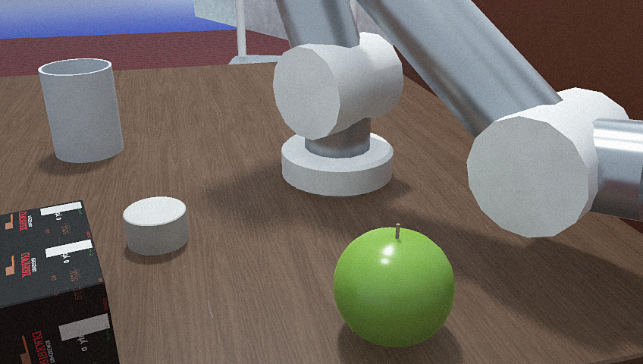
1. From the camera's point of view, is the cylinder @ [156, 226] or the mug @ [82, 109] farther away?
the mug
2. The surface at [447, 304] and the surface at [299, 37]: how much farther off is the second one? Roughly is fine.
approximately 202 mm
3. Which of the surface at [80, 298] or the surface at [420, 49] is the shorter distance from the camera?
the surface at [80, 298]
4. Which has the larger depth value, the surface at [208, 223] or the surface at [564, 137]?
the surface at [208, 223]
